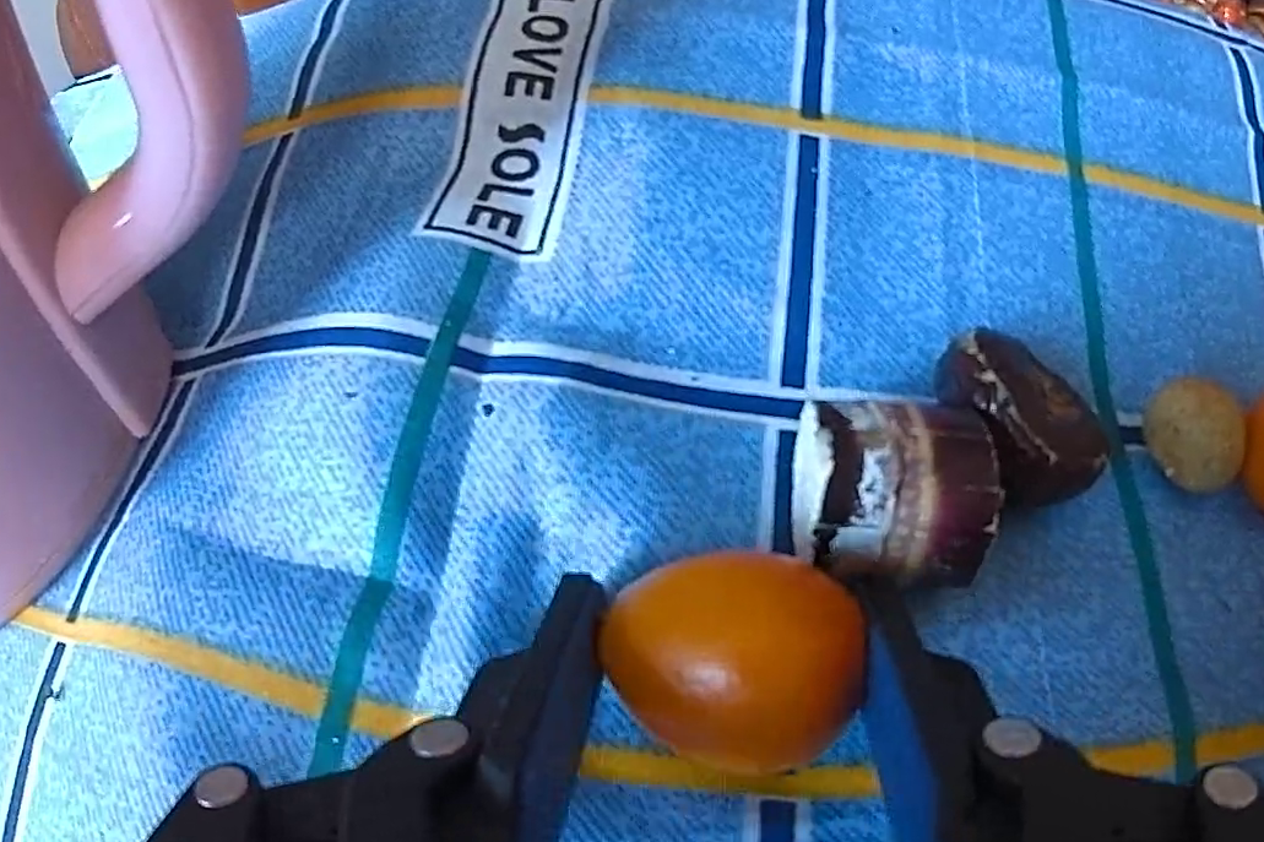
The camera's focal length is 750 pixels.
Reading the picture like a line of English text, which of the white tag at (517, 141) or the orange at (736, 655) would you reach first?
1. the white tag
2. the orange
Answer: 1
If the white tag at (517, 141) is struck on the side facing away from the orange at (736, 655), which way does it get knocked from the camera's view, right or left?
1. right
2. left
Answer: 1
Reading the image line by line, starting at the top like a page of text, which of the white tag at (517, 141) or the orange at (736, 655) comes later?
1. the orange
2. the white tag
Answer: 1
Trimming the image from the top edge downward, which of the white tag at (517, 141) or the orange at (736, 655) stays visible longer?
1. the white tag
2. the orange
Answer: 2
